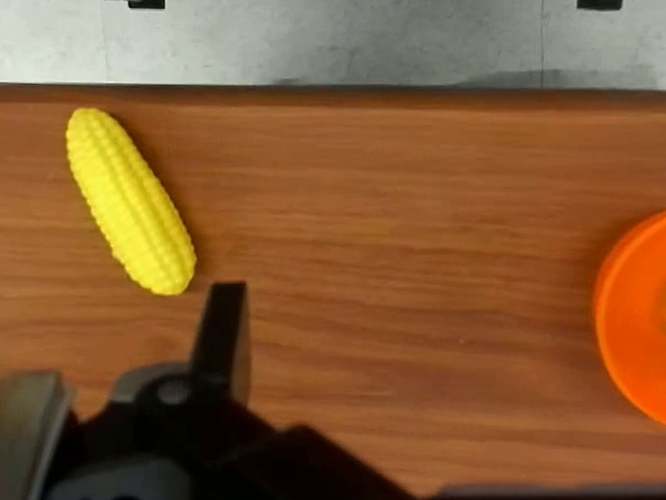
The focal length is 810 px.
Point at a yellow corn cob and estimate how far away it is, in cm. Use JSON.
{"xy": [131, 202], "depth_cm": 35.0}
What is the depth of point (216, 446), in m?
0.103
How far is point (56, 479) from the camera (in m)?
0.100
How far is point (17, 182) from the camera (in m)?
0.392
